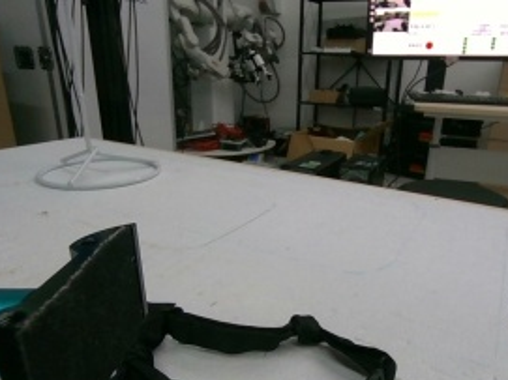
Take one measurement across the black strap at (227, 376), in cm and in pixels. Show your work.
Real size ≈ 11.1 cm
Endpoints: (122, 375), (392, 379)
Size in pixels = sqrt((392 - 122)^2 + (379 - 375)^2) = 270 px
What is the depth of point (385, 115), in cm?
293.9
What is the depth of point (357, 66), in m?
3.22
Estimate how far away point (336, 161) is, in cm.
183.0
